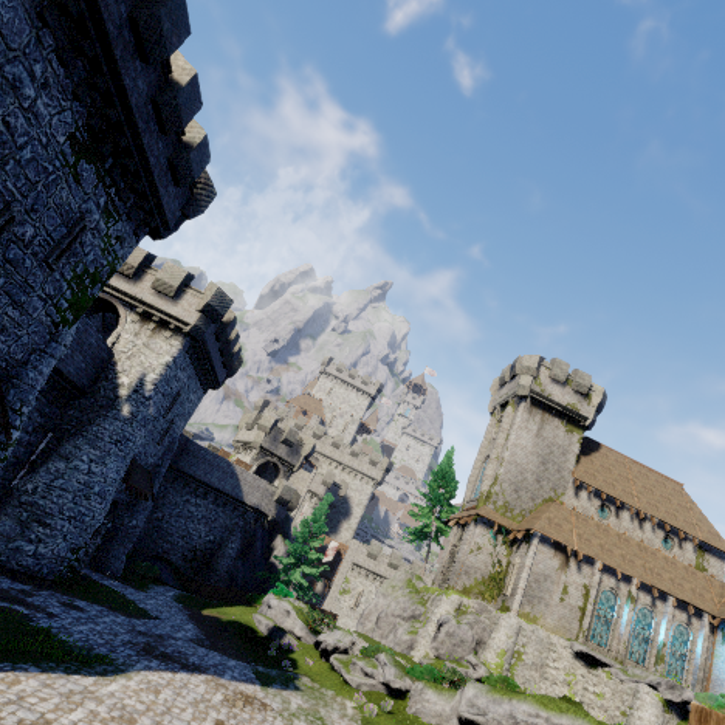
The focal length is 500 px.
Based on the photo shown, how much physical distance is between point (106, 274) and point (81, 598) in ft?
48.4

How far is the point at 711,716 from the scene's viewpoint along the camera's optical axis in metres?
4.89

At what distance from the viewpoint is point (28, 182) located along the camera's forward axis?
13821 mm

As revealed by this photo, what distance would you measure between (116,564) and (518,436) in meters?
29.9

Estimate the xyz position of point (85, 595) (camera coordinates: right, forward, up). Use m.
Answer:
(-12.86, 23.77, -11.03)

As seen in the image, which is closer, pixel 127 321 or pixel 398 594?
pixel 127 321

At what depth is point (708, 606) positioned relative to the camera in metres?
33.0

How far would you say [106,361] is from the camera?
28.1 meters

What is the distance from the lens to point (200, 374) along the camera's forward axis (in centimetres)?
3494

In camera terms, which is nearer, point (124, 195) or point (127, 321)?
point (124, 195)

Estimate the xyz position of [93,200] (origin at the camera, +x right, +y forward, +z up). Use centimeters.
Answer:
(-830, 1652, 498)

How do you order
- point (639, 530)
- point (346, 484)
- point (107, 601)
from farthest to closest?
point (346, 484), point (639, 530), point (107, 601)

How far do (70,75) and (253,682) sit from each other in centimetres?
2097

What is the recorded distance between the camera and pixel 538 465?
1506 inches

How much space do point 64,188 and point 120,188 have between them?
8.34 ft

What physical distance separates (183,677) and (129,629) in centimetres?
579

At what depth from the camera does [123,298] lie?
1164 inches

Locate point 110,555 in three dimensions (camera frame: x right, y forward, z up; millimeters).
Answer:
(-15698, 31936, -12277)

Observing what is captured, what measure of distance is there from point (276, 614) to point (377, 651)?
8.52 m

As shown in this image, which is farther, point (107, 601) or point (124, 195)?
point (107, 601)

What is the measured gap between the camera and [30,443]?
84.5 ft

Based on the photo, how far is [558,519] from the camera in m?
34.4

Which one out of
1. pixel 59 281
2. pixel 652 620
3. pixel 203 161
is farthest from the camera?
pixel 652 620
